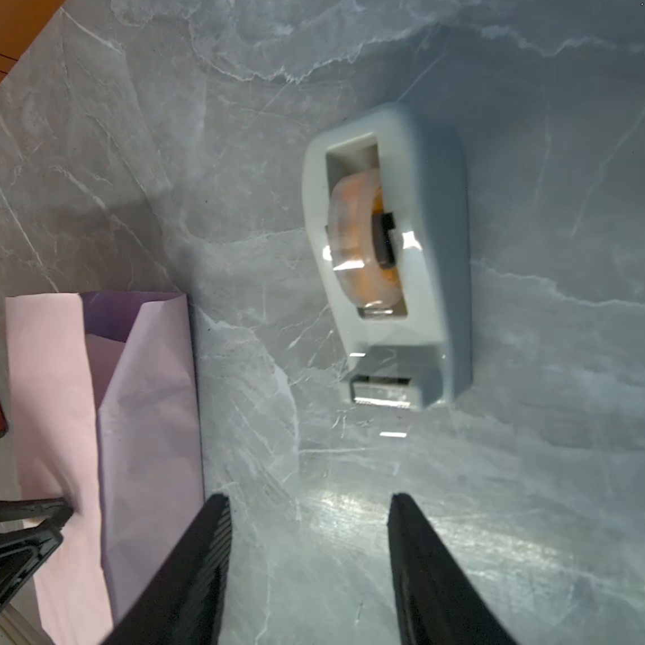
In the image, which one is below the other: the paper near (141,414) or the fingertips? the fingertips
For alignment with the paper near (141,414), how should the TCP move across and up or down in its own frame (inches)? left 4.2 inches, down 3.5 inches
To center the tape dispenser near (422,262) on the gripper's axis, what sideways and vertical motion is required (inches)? right 1.7 inches, up 1.4 inches
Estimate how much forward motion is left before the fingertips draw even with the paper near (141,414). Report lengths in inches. 5.0 inches
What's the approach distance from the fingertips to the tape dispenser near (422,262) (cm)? 6.9 centimetres
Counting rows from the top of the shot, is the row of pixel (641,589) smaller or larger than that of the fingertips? larger
